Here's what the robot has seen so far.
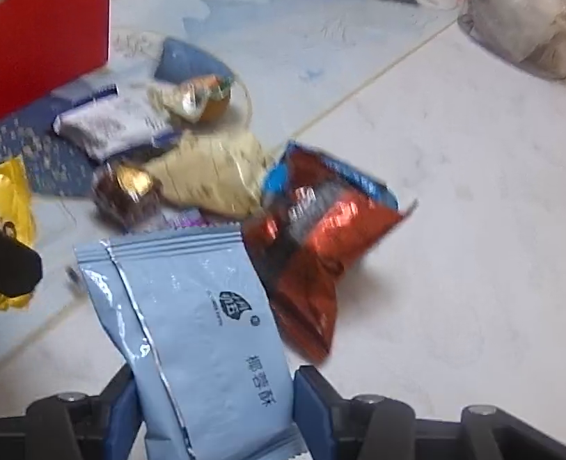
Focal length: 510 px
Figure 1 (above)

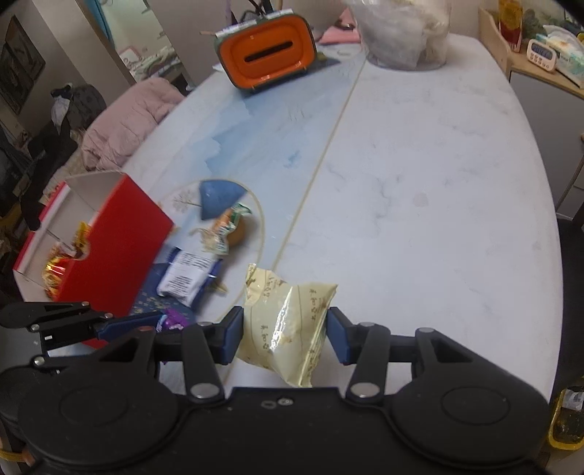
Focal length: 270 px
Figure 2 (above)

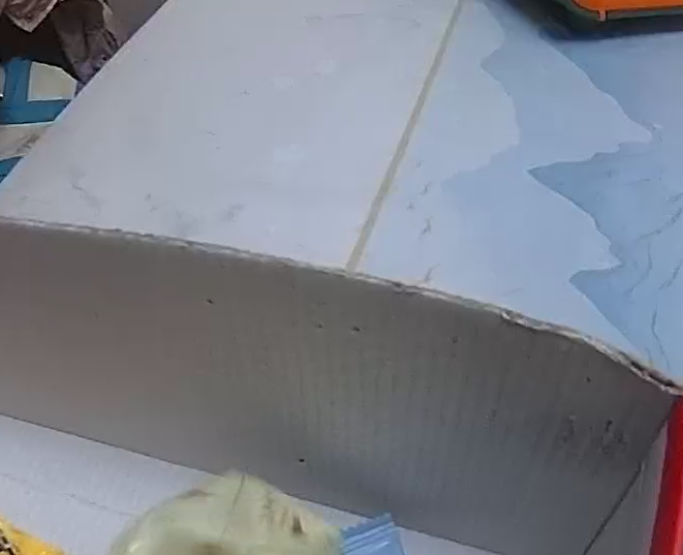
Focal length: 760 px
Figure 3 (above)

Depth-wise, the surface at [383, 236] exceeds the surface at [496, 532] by 10.6 cm.
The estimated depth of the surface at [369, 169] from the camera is 35.9 cm.
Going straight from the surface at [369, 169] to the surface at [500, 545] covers 19.0 cm.
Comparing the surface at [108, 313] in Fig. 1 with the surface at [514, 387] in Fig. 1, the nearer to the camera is the surface at [108, 313] in Fig. 1.
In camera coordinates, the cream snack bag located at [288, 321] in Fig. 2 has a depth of 12.7 cm.
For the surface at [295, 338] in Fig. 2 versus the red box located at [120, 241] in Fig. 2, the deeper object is the red box located at [120, 241] in Fig. 2.
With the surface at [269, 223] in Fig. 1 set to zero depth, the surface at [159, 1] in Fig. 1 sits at 26.3 cm.
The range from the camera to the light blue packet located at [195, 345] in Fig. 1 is 13.4 cm.
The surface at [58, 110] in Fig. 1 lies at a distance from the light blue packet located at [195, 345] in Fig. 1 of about 30.0 cm.
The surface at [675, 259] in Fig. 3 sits 32.1 cm from the camera.
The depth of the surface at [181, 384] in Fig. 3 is 21.9 cm.
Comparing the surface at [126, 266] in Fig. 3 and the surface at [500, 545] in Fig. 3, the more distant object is the surface at [500, 545] in Fig. 3.
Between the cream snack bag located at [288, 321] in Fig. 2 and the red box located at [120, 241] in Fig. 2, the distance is 25.6 cm.
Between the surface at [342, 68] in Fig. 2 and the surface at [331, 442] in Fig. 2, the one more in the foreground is the surface at [331, 442] in Fig. 2.
